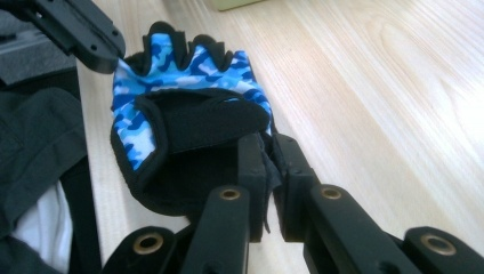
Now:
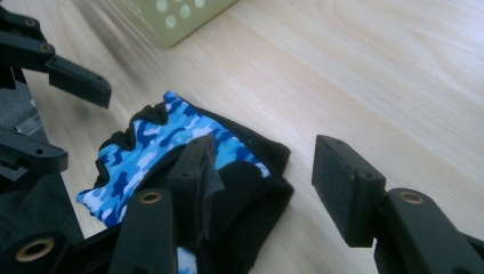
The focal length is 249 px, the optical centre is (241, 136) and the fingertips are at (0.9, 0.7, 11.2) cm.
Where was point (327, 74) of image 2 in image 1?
[355, 88]
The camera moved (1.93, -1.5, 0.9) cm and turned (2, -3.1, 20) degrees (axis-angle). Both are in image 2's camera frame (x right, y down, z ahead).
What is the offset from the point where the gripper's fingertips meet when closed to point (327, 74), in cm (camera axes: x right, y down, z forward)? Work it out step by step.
Match in image 1: (355, 88)
Lens distortion: small
Without the rotation = (355, 88) rotated by (-2, 3.1, -20) degrees = (348, 57)
Shift in x = 348 - 327 = 21 px
Pixels from centre = 348 - 241 = 107 px
Depth = (focal length * move right - pixels from centre * move ahead) / shift = (249 * 1.93 - 107 * 0.9) / 21 = (480.57 - 96.3) / 21 = 384.27 / 21 = 18.3 cm
Right of the camera = (x - centre x) * depth / focal length = (327 - 241) * 18.3 / 249 = 6.3 cm
Down from the camera = (y - centre y) * depth / focal length = (74 - 136) * 18.3 / 249 = -4.6 cm
Offset = (right, down, depth) - fingertips = (6.3, -4.6, 18.3) - (0.9, 0.7, 11.2) = (5.4, -5.3, 7.1) cm
Between the fingers? no
